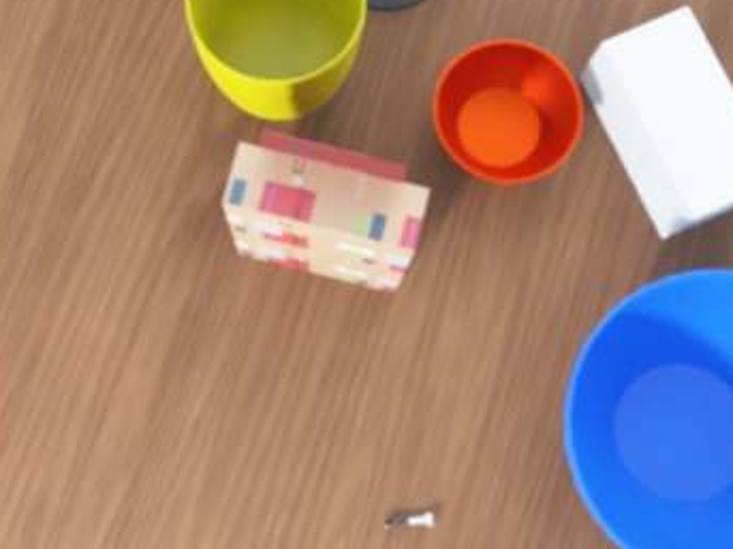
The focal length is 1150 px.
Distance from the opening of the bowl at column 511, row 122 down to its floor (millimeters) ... 33 millimeters
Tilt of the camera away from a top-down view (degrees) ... 10 degrees
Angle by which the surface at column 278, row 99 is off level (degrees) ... 87 degrees
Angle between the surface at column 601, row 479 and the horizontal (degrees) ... 51 degrees
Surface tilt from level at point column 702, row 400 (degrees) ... 0 degrees
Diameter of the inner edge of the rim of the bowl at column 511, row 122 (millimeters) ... 84 millimeters
